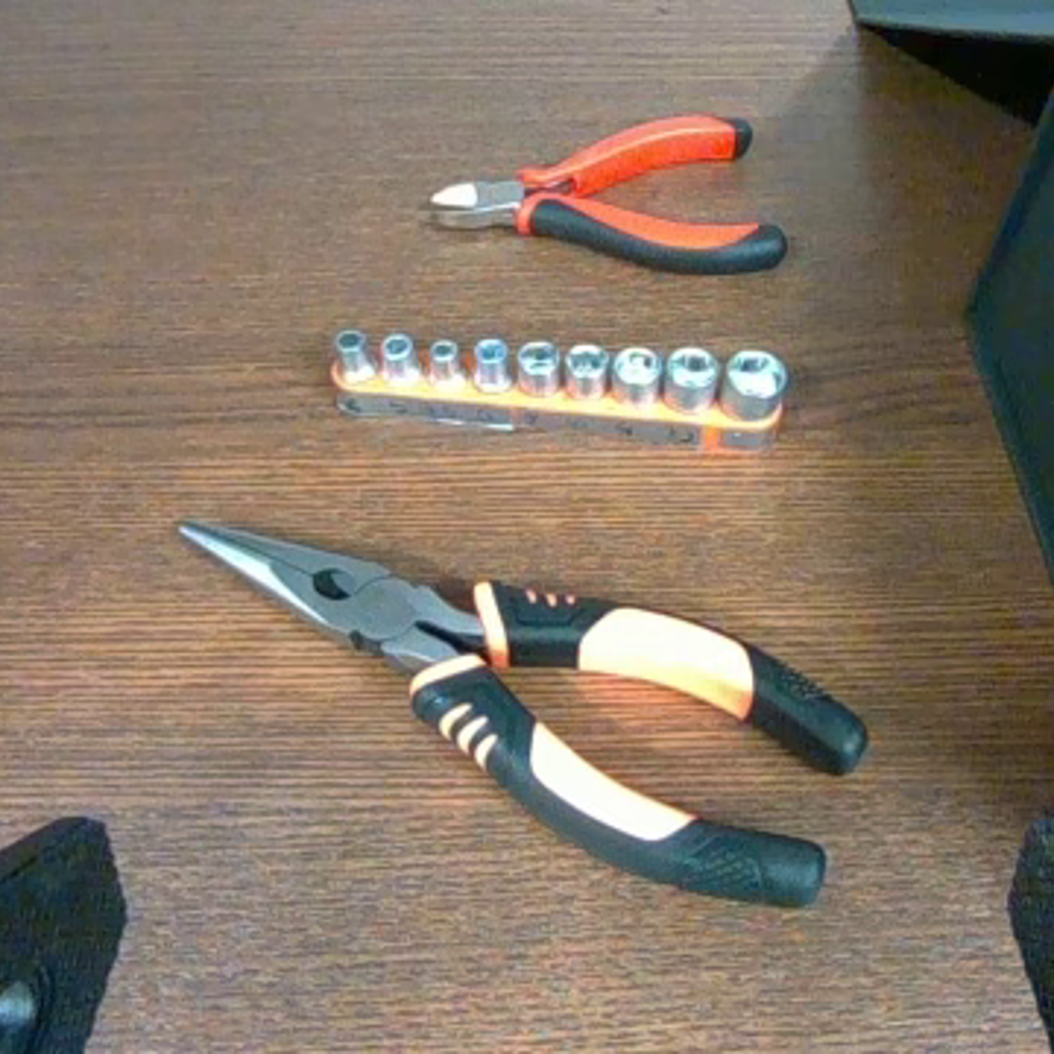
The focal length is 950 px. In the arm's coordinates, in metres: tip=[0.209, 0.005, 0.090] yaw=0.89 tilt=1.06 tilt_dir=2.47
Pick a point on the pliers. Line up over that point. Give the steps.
Pliers: pixel (528, 628)
Going straight down, the gripper lands at: (575, 1014)
Error right in the picture: about -0.011 m
Error up in the picture: about 0.075 m
Picture right, in the arm's axes = (cos(yaw), sin(yaw)) = (cos(0.89), sin(0.89)) = (0.629, 0.777)
Picture up, in the arm's axes = (-sin(yaw), cos(yaw)) = (-0.777, 0.629)
Move = error right * picture right + error up * picture up = -0.011 * (0.629, 0.777) + 0.075 * (-0.777, 0.629) = (-0.065, 0.039) m
Goal = tip + move = (0.209, 0.005) + (-0.065, 0.039) = (0.144, 0.044) m
Distance to move = sqrt((-0.065)^2 + 0.039^2) = 0.076 m
Lined up before moving (within 0.02 m)? 0.076 >= 0.02, so no
